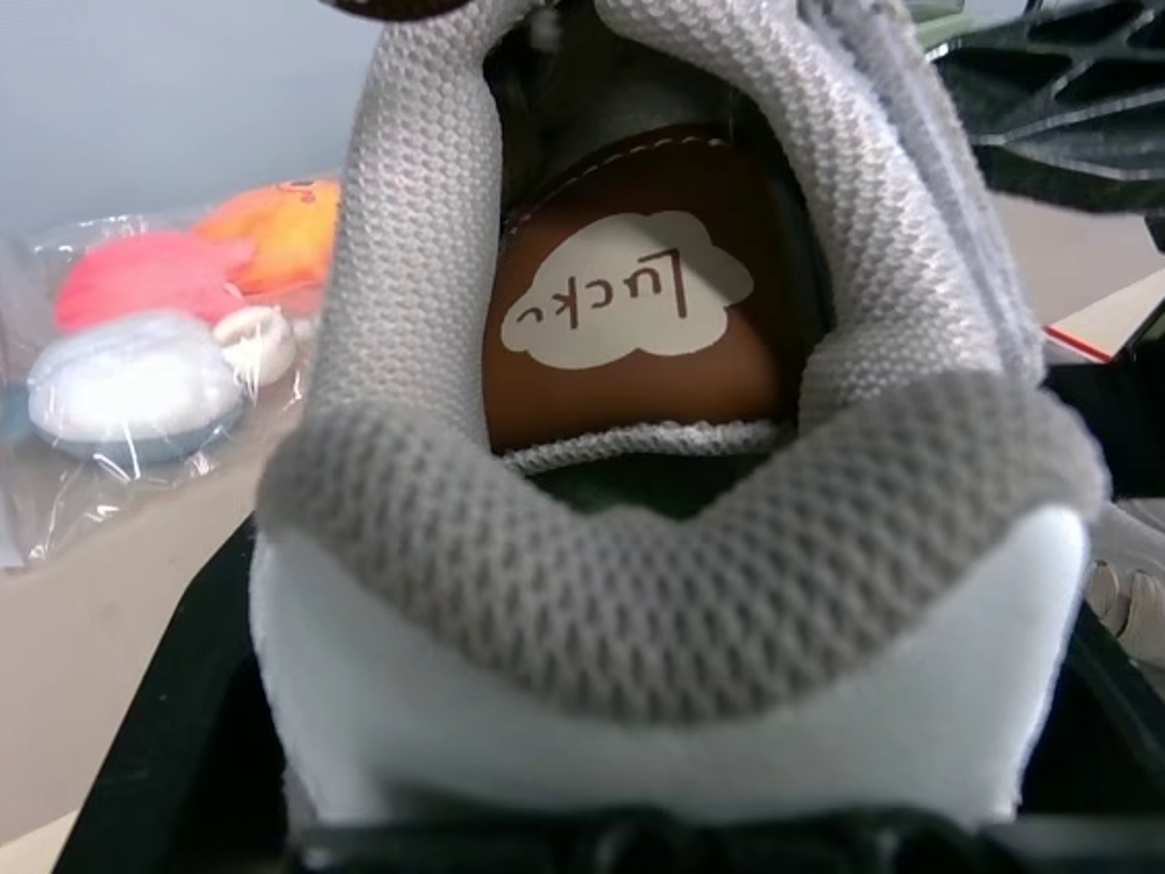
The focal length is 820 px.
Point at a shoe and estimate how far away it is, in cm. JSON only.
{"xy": [693, 552], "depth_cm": 5.6}
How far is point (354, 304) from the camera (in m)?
0.068
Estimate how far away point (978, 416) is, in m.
0.054
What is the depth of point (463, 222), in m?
0.071
